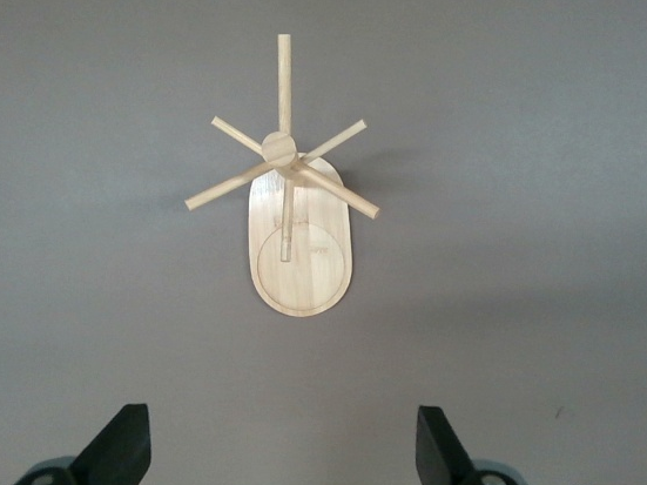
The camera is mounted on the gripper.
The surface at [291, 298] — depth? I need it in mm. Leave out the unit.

619

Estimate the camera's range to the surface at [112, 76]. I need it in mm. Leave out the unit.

601

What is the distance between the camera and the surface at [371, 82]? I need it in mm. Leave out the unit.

610

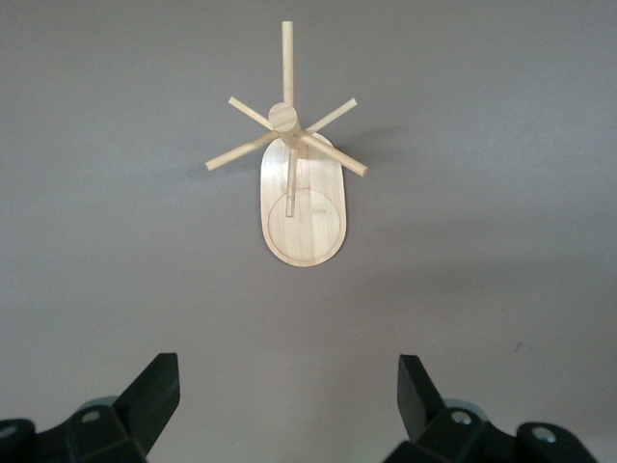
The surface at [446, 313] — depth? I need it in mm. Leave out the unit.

635

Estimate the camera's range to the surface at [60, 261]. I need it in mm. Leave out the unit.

636

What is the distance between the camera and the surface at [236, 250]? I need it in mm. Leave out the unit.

629

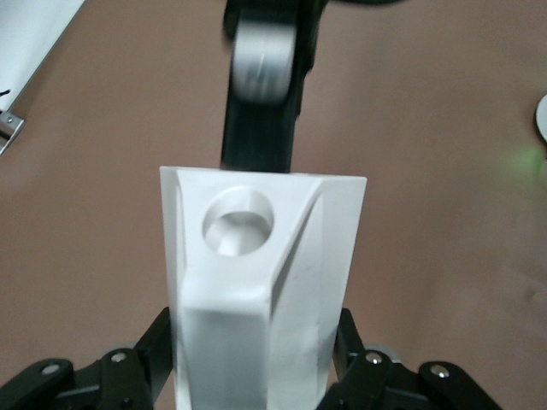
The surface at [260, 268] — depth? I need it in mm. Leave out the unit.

101

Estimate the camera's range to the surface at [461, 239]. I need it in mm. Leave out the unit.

640

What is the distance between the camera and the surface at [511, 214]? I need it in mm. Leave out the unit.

659

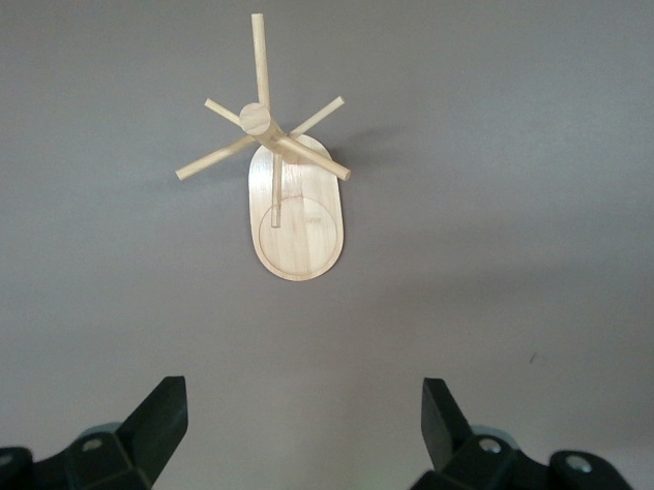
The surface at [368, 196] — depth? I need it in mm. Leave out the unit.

608

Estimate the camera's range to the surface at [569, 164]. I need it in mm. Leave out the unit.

602

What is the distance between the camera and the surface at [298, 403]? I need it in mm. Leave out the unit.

650

